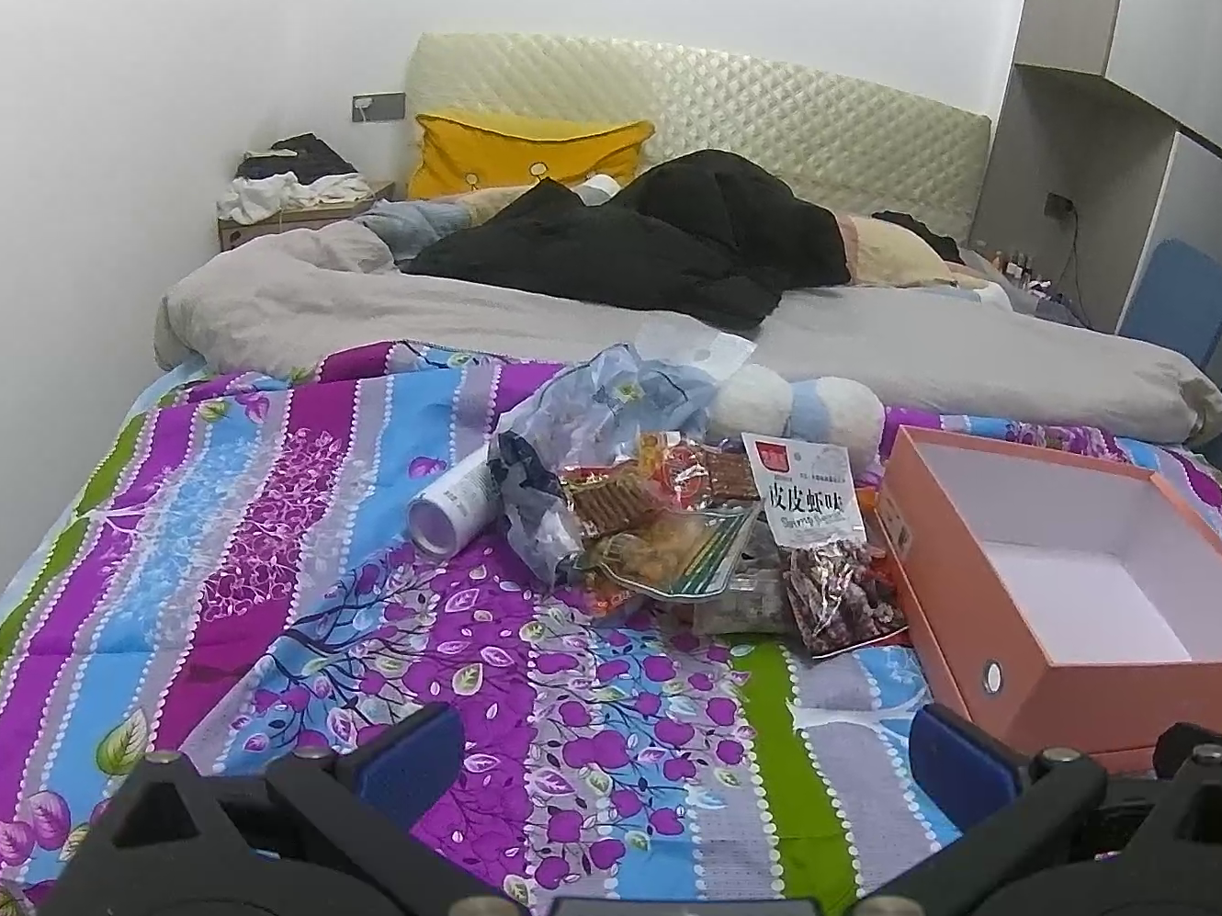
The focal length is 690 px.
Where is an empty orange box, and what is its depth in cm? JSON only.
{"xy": [1086, 581], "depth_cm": 64.0}
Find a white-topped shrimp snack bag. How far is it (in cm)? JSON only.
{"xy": [815, 535], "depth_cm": 54.6}
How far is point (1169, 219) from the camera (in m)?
1.58
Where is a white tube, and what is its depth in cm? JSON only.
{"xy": [452, 512], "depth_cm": 51.6}
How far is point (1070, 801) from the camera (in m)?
0.08
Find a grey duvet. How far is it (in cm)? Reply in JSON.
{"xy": [507, 314], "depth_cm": 81.0}
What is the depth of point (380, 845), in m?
0.07
